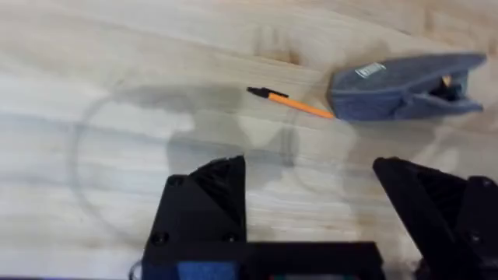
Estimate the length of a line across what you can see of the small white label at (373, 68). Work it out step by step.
Physical size ≈ 3.9 cm
Edge pixels: (358, 74), (382, 65)
Size in the image = √((382 − 358)² + (74 − 65)²) = 26 px
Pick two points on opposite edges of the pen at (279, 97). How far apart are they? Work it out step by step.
Physical size ≈ 14.3 cm
Edge pixels: (248, 87), (332, 115)
Size in the image = √((332 − 248)² + (115 − 87)²) = 89 px
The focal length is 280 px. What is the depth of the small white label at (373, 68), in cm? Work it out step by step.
Depth = focal length × physical size ÷ size in the image = 280 × 3.9 ÷ 26 = 42.0 cm
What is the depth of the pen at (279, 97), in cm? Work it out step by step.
Depth = focal length × physical size ÷ size in the image = 280 × 14.3 ÷ 89 = 45.0 cm
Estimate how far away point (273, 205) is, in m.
0.453
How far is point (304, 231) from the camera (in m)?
0.472
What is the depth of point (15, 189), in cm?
36.7
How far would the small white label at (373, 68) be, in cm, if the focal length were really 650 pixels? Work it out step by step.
Depth = focal length × physical size ÷ size in the image = 650 × 3.9 ÷ 26 = 97.5 cm
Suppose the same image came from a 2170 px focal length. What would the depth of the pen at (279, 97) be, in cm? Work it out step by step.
Depth = focal length × physical size ÷ size in the image = 2170 × 14.3 ÷ 89 = 348.7 cm
